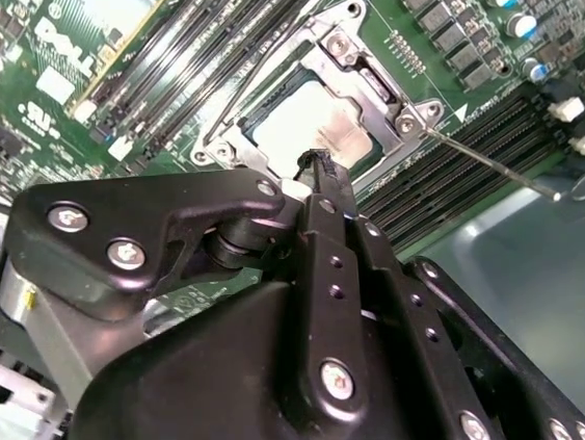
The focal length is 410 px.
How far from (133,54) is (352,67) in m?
0.090

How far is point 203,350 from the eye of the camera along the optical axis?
6.8 cm

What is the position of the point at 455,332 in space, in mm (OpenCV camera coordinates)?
(43, 30, 110)

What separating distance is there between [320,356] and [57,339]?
0.044 meters

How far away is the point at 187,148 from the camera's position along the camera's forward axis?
0.646ft

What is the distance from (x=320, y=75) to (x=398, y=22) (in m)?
0.038

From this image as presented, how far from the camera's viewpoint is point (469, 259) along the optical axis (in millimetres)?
206

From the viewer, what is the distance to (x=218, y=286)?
0.250m

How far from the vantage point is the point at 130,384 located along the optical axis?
0.058 meters

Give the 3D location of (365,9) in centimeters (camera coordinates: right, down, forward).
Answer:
(2.9, -8.3, 15.9)

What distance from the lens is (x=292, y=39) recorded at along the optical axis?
0.166 meters

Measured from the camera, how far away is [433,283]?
0.118m

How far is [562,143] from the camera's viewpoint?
180mm

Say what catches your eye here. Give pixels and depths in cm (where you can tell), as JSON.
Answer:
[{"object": "cpu", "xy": [303, 127], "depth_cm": 18.1}, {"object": "lever wire", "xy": [492, 165]}]

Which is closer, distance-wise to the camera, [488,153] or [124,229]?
[124,229]

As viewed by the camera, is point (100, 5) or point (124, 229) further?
point (100, 5)

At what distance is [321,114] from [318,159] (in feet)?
0.100

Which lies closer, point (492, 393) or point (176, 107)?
point (492, 393)
